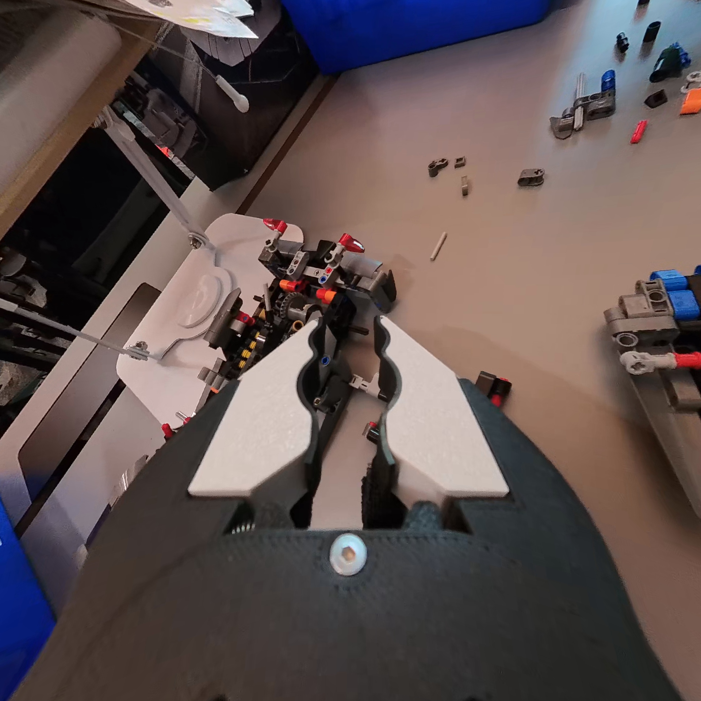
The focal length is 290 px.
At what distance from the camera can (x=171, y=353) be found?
301 mm

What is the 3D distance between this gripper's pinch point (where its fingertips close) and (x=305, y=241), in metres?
0.17

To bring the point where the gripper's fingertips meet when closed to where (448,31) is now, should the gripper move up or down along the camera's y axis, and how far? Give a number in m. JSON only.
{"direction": "up", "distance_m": 0.310}

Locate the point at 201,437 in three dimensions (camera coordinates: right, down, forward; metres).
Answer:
(-0.038, 0.022, 0.074)

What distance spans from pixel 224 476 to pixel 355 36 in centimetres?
47.9

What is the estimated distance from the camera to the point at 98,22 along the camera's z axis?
170mm

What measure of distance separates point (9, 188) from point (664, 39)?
0.43 metres

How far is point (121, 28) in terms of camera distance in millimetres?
173

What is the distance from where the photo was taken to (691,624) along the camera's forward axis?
0.360 ft

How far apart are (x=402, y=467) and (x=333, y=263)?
0.499ft

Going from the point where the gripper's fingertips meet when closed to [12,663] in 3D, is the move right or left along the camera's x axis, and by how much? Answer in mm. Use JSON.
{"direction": "left", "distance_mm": 224}

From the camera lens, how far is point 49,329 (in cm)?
143.9

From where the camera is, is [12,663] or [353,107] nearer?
[12,663]

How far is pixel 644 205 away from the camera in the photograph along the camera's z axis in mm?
172

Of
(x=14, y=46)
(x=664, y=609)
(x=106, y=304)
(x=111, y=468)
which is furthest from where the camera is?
(x=106, y=304)

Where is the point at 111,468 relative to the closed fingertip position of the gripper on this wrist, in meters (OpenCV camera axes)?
(-0.224, 0.127, 0.124)

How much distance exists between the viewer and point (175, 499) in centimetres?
6.1

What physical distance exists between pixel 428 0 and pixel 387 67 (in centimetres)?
7.0

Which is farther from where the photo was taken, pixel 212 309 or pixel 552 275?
pixel 212 309

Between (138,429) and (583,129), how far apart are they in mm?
441

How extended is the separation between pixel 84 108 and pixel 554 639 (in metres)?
0.30

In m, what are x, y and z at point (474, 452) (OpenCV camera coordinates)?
(0.030, 0.024, 0.071)

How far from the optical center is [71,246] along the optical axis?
0.91 m

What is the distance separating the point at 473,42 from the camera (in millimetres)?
297

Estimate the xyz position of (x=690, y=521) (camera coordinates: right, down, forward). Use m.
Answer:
(0.138, 0.069, 0.119)

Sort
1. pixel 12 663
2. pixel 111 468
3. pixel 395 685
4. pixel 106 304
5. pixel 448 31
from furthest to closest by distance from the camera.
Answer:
1. pixel 106 304
2. pixel 448 31
3. pixel 111 468
4. pixel 12 663
5. pixel 395 685

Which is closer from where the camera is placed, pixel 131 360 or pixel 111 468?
pixel 111 468
